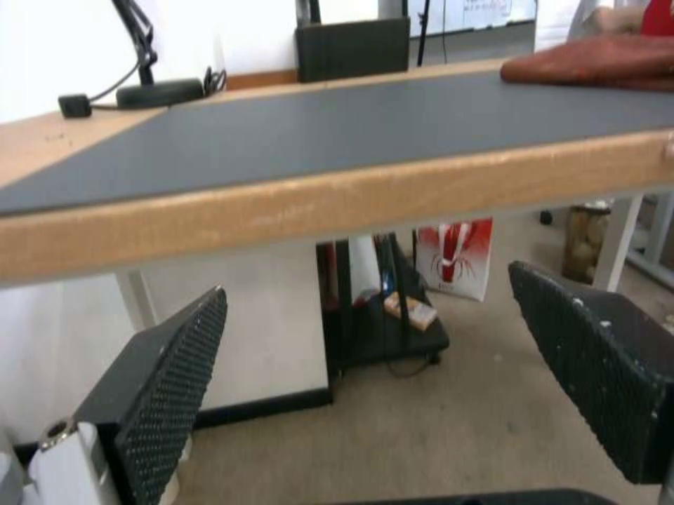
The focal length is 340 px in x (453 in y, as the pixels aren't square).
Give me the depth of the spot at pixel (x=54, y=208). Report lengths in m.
approx. 0.194 metres

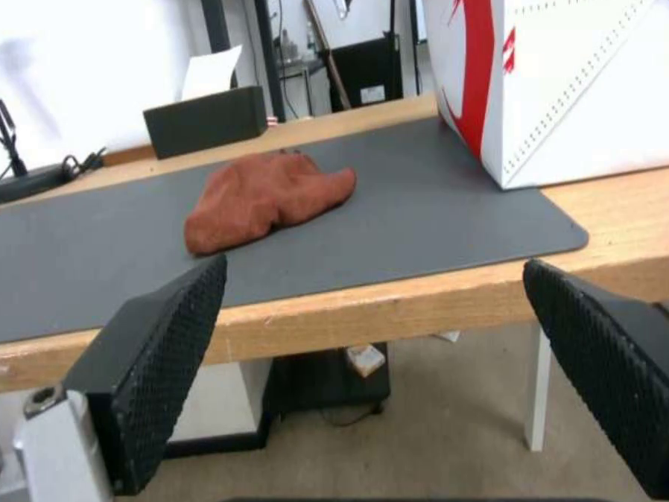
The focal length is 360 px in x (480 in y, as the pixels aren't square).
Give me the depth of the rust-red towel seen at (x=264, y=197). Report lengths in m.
approx. 0.318 metres

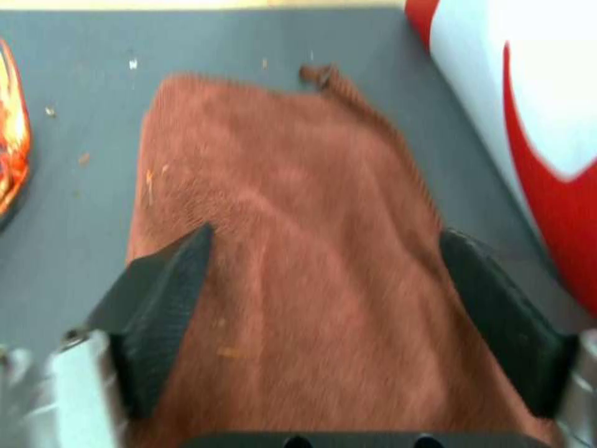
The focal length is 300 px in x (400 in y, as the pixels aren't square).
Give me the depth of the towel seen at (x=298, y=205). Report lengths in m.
approx. 0.149 metres

